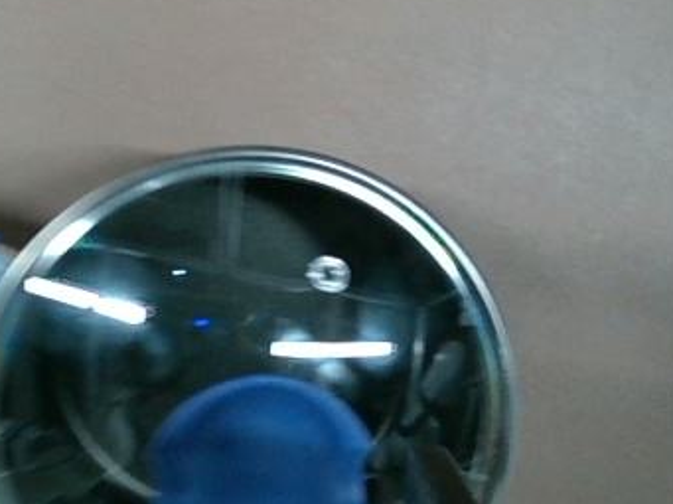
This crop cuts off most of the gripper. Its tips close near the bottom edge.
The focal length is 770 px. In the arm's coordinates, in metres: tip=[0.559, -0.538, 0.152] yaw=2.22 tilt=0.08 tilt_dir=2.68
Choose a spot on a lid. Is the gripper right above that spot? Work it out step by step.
Lid: at (239, 315)
Where the gripper would land: (182, 443)
Gap right in the image: about 0.019 m
Gap up in the image: about 0.021 m
Image right, in the arm's axes = (cos(yaw), sin(yaw)) = (cos(2.22), sin(2.22)) = (-0.605, 0.797)
Image up, in the arm's axes = (-sin(yaw), cos(yaw)) = (-0.797, -0.605)
Move = gap right * image right + gap up * image up = 0.019 * (-0.605, 0.797) + 0.021 * (-0.797, -0.605) = (-0.028, 0.002) m
Target = tip + move = (0.559, -0.538) + (-0.028, 0.002) = (0.531, -0.536) m
Length of the move = sqrt((-0.028)^2 + 0.002^2) = 0.028 m
Lined up (within 0.02 m)? 0.028 >= 0.02, so no
